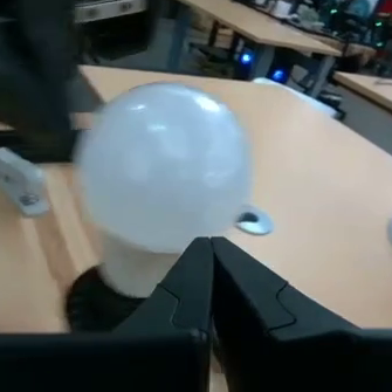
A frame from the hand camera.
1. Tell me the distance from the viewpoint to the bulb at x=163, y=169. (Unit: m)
0.11
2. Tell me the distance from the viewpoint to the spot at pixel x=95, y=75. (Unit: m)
0.94
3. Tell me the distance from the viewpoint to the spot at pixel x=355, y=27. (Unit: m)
2.99
